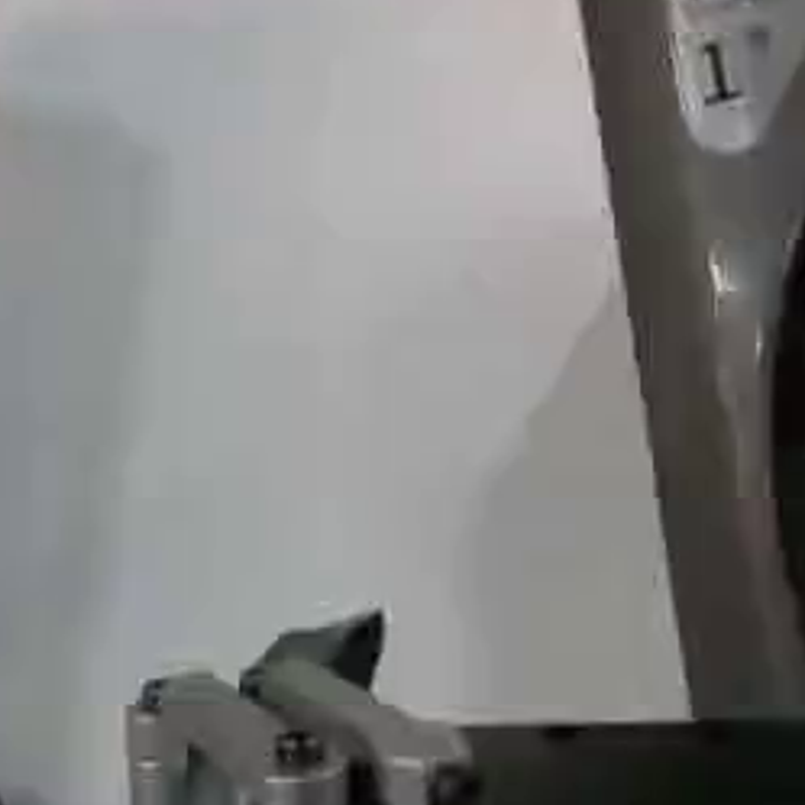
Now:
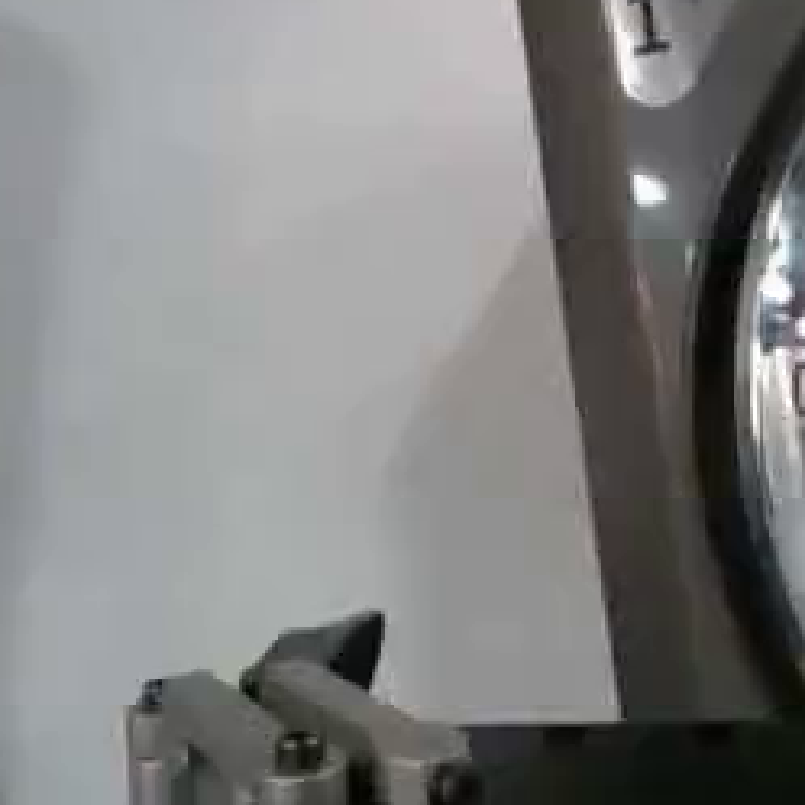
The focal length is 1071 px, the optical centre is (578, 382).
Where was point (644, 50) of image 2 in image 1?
[715, 99]
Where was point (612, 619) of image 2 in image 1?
[690, 677]
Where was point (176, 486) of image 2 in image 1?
[245, 563]
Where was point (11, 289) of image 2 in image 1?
[92, 370]
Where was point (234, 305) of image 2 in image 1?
[305, 383]
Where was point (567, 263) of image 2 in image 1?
[639, 313]
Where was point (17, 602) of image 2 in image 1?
[88, 680]
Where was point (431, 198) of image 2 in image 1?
[499, 276]
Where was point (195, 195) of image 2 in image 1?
[269, 277]
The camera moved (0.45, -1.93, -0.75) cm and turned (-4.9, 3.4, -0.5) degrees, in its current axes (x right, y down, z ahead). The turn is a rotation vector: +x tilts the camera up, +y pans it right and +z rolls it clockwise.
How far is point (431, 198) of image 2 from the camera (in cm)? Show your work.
Match in image 1: (499, 276)
Lens distortion: small
Corrected for the turn = (499, 276) rotated by (4.9, -3.4, 0.5) degrees = (435, 181)
Shift in y = 181 - 198 = -17 px
Pixels from centre = 181 - 382 = -201 px
Depth = (focal length × move down - pixels from centre × move ahead) / shift = (1071 × (-1.93) - (-201) × (-0.75)) / (-17) = (-2067.03 - 150.75) / (-17) = -2217.78 / (-17) = 130.5 cm
